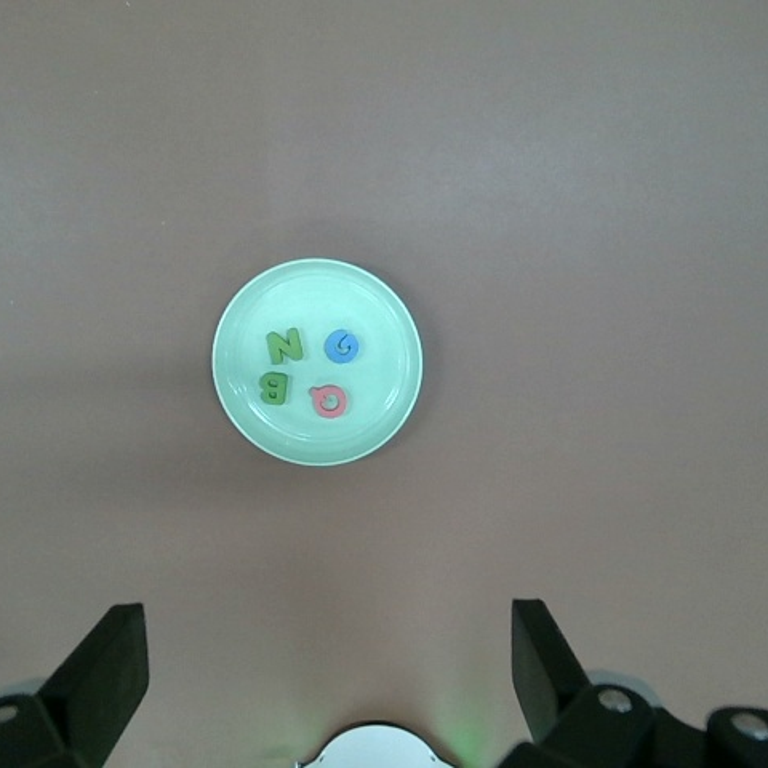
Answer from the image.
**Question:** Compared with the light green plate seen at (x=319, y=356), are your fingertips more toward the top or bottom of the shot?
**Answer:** Bottom

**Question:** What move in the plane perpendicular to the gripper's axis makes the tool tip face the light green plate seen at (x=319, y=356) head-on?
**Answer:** Left: 0.034 metres and up: 0.038 metres

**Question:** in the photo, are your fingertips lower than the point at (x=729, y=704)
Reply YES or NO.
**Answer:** NO

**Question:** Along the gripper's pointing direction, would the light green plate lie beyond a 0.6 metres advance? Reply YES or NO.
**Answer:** NO

